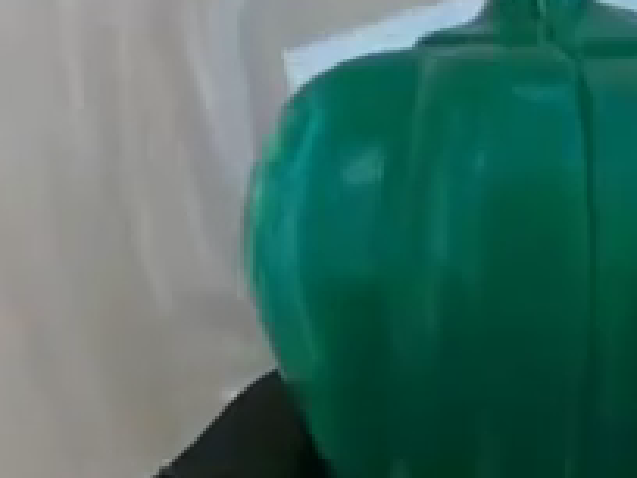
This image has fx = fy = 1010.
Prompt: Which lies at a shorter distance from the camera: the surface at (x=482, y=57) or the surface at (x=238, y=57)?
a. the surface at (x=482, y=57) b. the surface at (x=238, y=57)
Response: a

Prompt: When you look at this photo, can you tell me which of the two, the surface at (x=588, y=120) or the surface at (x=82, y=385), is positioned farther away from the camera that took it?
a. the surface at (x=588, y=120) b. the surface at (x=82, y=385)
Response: b

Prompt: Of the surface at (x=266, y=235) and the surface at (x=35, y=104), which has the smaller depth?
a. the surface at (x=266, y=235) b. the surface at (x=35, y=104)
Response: a

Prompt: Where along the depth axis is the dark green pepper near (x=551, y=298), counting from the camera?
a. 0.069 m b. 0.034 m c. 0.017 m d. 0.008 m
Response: a

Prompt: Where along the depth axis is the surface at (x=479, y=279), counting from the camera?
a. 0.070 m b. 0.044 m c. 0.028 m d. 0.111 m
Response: a

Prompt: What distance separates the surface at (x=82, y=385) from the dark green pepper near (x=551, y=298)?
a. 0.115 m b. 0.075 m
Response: b

